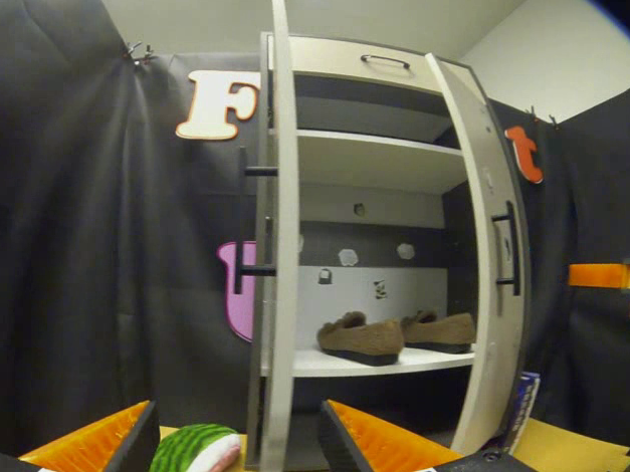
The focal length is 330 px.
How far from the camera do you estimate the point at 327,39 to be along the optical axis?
609 millimetres

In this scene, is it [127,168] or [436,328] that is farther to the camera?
[127,168]

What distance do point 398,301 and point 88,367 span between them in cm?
75.4

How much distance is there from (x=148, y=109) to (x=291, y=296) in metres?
0.886

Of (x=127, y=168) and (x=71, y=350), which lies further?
(x=127, y=168)

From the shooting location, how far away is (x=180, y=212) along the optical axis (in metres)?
0.774

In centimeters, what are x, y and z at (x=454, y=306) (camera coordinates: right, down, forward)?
(36.6, 19.0, 75.2)

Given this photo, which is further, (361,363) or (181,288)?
(181,288)

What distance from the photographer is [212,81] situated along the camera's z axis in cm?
85.9

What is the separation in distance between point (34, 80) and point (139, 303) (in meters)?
0.647

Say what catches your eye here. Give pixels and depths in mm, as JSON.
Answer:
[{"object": "watermelon-slice plush", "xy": [190, 463], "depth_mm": 404}, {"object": "white shoe cabinet", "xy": [371, 161], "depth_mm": 662}]

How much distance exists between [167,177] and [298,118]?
1.272 feet

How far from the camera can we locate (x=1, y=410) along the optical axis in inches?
9.80

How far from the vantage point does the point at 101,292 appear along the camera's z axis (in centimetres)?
59.7

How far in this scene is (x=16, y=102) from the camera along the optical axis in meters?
0.327

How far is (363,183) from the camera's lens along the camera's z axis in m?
0.785

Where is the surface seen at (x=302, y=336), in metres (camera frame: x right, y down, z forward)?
(-0.021, 0.267, 0.719)

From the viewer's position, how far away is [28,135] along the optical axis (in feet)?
1.242
